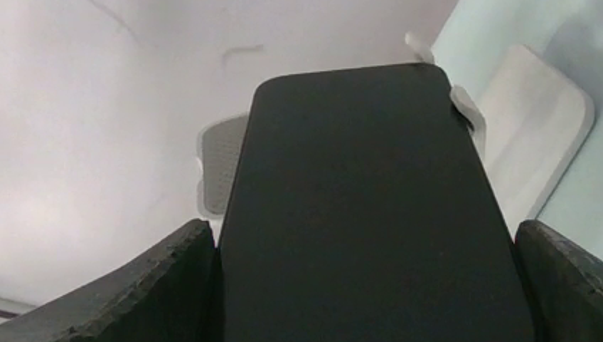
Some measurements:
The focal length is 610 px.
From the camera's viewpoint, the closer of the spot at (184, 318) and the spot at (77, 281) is the spot at (184, 318).
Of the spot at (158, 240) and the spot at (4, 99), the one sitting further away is the spot at (158, 240).
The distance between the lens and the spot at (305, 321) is 12.9 centimetres.
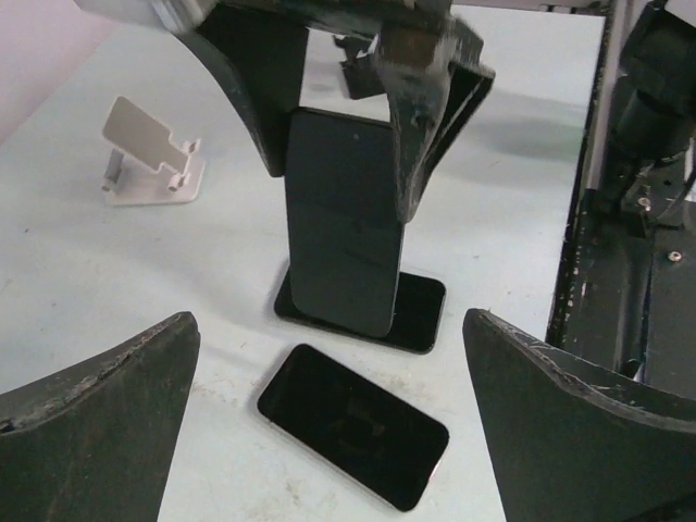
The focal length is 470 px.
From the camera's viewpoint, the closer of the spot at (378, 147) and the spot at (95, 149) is the spot at (378, 147).
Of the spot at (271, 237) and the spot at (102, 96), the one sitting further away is the spot at (102, 96).
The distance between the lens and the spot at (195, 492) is 35.7 centimetres.
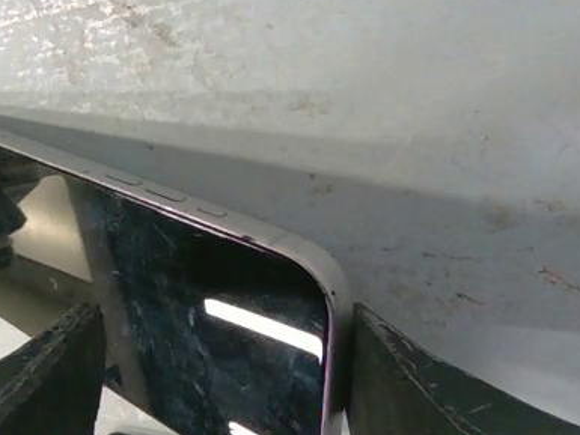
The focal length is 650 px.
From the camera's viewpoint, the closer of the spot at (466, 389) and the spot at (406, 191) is the spot at (466, 389).
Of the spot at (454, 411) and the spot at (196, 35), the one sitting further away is the spot at (196, 35).
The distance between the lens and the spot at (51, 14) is 16.3 centimetres.
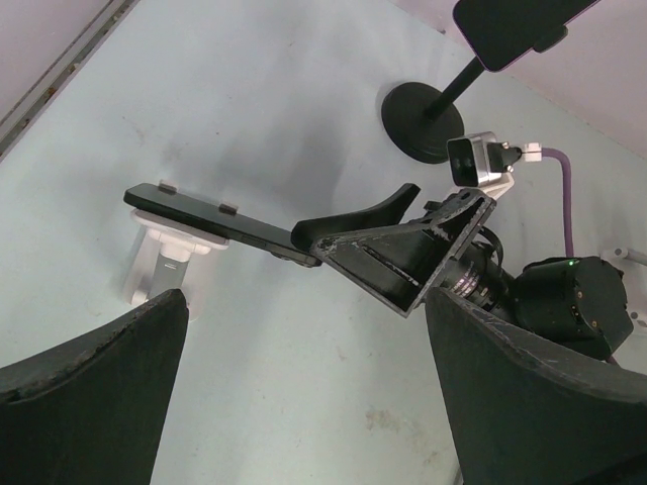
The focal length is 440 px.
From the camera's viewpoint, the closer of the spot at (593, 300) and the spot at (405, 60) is the spot at (593, 300).
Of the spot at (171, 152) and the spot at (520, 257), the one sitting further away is the spot at (520, 257).
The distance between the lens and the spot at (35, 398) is 6.7 centimetres.
